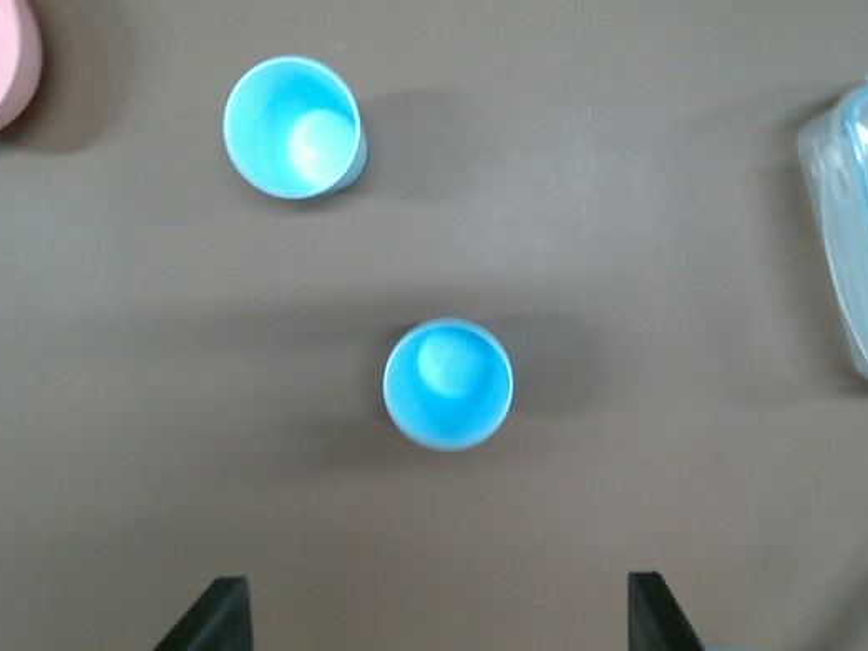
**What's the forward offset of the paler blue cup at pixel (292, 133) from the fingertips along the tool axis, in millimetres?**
288 millimetres

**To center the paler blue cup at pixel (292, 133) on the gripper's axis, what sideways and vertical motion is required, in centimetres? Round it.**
11 centimetres left; 17 centimetres up

